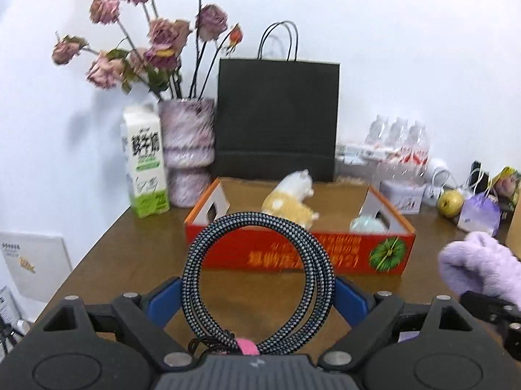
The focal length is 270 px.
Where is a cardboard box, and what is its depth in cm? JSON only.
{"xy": [248, 247], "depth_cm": 36.2}
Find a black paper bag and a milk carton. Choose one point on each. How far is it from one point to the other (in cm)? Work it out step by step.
Black paper bag: pixel (277, 109), depth: about 52.7 cm
Milk carton: pixel (141, 127), depth: about 48.2 cm
Gap in the image plane: about 27.2 cm
Depth gap = 52.7 - 48.2 = 4.5 cm
Distance = sqrt(gap in the image plane^2 + depth gap^2) = sqrt(27.2^2 + 4.5^2) = 27.6 cm
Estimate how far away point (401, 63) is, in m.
0.576
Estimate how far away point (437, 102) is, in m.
0.614
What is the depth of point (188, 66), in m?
0.578
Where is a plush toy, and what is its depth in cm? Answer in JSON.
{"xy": [285, 201], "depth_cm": 47.7}
